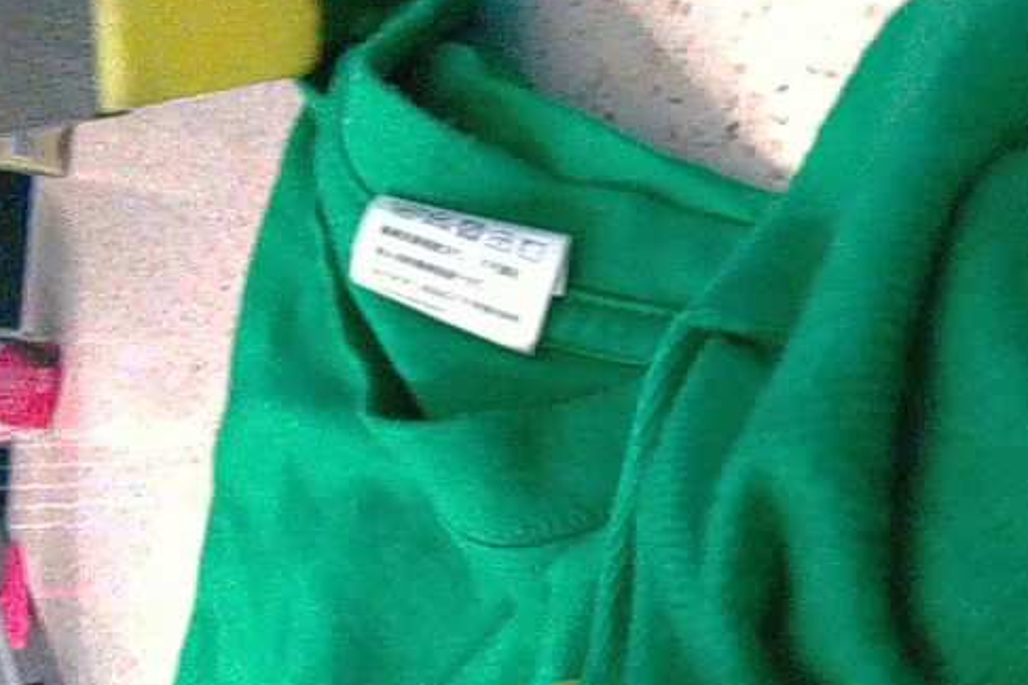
In this wrist-camera shot, is the white label to the right or the left of the cloth near (880, 476)?
Options: left | right
left
Does the white label have a width above 0.7cm?
Options: No | Yes
Yes
The white label is fixed. To meet it, should the cloth near (880, 476) go farther from the camera or closer to the camera? Reply with one of those two words.
Options: closer | farther
farther
The white label stays where it is. Does the cloth near (880, 476) need to move up or down in the image to get there?
Options: up | down
up
